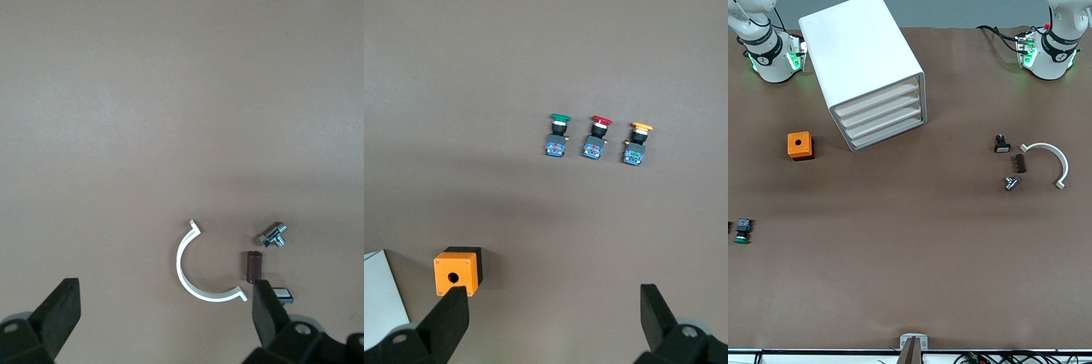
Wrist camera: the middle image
Is the yellow button at pixel (636, 144) within a radius of 200 millimetres around the gripper fingertips? Write 1 for yes and 0 for no. -> 0
